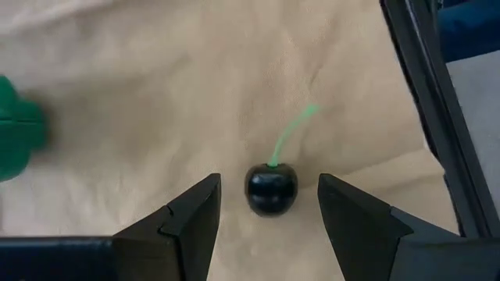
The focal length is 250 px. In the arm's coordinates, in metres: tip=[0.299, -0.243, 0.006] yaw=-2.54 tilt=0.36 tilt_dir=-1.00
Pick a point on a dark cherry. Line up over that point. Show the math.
Dark cherry: at (269, 180)
Going straight down, the gripper lands at: (274, 186)
Gap right in the image ~ -0.002 m
Gap up in the image ~ 0.003 m
Image right, in the arm's axes = (cos(yaw), sin(yaw)) = (cos(-2.54), sin(-2.54)) = (-0.824, -0.566)
Image up, in the arm's axes = (-sin(yaw), cos(yaw)) = (0.566, -0.824)
Move = gap right * image right + gap up * image up = -0.002 * (-0.824, -0.566) + 0.003 * (0.566, -0.824) = (0.003, -0.001) m
Target = tip + move = (0.299, -0.243) + (0.003, -0.001) = (0.302, -0.244) m
Distance to move = sqrt(0.003**2 + (-0.001)**2) = 0.003 m
Lined up already (within 0.02 m)? 0.003 < 0.02, so yes
